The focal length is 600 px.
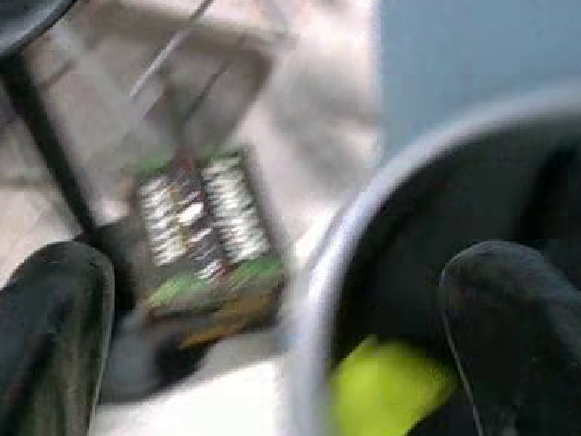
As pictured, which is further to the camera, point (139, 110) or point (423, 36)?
point (139, 110)

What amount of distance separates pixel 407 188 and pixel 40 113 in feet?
1.362

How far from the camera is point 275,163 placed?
1021 mm

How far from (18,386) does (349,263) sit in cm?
20.6

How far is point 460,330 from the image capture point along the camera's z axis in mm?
99

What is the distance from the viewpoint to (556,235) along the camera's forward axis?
11.96 inches

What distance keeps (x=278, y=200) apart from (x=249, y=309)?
0.220m

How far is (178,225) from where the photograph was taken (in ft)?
2.591

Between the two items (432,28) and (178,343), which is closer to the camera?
(432,28)

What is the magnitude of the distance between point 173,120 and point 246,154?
0.911 ft

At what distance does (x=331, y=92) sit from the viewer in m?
1.102

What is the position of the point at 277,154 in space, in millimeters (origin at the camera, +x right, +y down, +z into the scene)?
(-24, -107, 1031)

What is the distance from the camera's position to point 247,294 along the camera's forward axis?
0.796 meters

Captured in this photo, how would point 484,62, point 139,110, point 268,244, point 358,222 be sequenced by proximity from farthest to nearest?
point 139,110 → point 268,244 → point 484,62 → point 358,222

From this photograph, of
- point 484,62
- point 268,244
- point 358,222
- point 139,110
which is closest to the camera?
point 358,222

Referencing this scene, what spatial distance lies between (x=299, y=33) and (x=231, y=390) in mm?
709

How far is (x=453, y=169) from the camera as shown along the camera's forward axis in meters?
0.293

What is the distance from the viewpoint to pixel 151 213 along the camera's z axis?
0.804m

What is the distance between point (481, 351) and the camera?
0.092 m

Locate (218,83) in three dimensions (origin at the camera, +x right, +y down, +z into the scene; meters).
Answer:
(-0.138, -0.252, 1.131)

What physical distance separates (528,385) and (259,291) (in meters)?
0.731

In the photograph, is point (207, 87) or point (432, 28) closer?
point (432, 28)

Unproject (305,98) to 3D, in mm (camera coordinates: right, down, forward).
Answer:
(25, -215, 1096)
